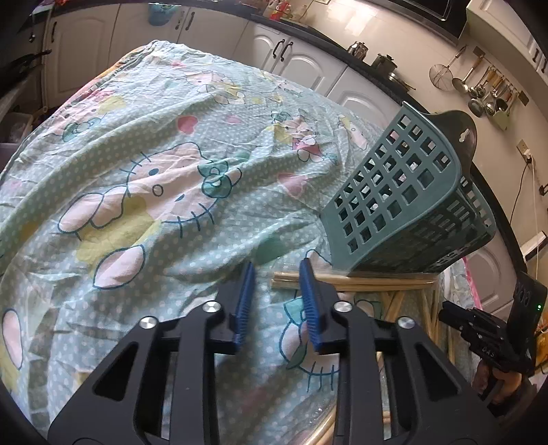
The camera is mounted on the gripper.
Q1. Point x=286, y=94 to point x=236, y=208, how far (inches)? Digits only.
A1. 12

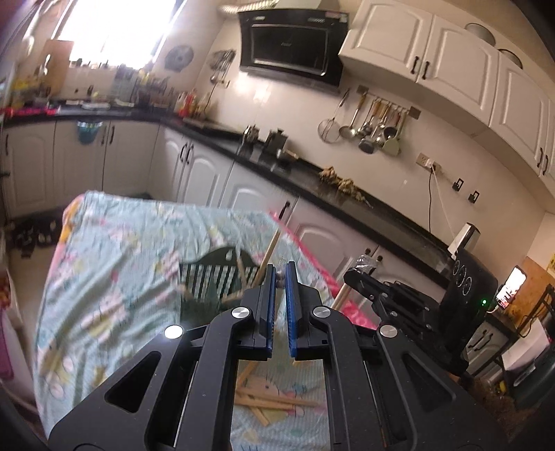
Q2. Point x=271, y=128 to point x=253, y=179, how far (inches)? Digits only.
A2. 28

